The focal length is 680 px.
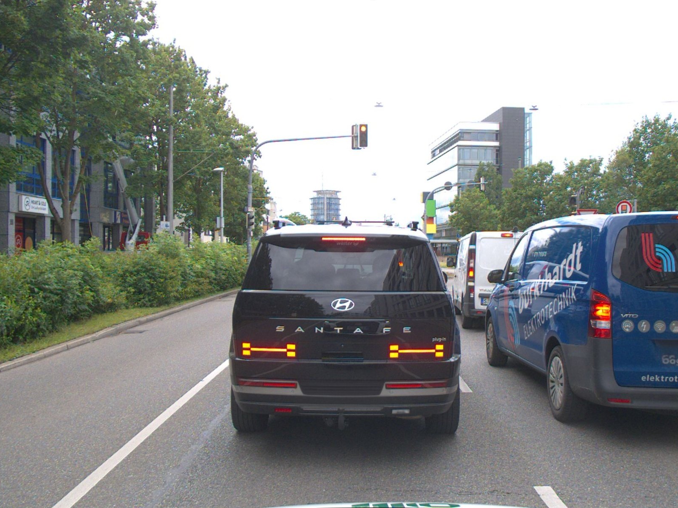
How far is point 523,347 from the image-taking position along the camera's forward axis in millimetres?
7745

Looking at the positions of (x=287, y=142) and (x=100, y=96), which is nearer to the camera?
(x=100, y=96)

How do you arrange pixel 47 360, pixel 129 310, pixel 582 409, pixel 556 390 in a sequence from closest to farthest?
pixel 582 409 → pixel 556 390 → pixel 47 360 → pixel 129 310

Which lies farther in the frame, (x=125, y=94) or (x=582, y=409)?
(x=125, y=94)

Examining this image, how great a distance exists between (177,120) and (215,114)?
6197 mm

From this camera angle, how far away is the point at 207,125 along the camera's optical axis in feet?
153

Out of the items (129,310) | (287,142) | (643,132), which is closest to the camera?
(129,310)

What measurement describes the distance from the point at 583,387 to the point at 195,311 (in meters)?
14.1

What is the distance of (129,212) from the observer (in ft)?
142

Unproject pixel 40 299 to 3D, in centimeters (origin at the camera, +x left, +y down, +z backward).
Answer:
(507, 75, -1190)

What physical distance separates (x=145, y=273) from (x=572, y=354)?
13.6 metres

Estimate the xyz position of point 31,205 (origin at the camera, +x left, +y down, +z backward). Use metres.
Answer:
(14.57, -2.22, -33.22)

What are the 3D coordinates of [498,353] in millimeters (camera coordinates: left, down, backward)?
(-2175, 1297, -9250)

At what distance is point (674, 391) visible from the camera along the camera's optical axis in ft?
17.3

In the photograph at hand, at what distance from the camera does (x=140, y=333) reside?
13.9 m

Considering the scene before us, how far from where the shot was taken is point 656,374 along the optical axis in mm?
5338

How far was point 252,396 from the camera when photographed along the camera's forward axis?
16.7 feet

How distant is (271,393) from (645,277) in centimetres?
306

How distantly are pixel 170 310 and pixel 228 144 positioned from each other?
106 feet

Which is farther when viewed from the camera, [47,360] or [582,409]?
[47,360]

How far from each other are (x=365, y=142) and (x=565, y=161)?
37545 millimetres

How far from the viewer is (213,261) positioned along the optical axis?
72.3ft

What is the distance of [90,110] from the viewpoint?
1040 inches
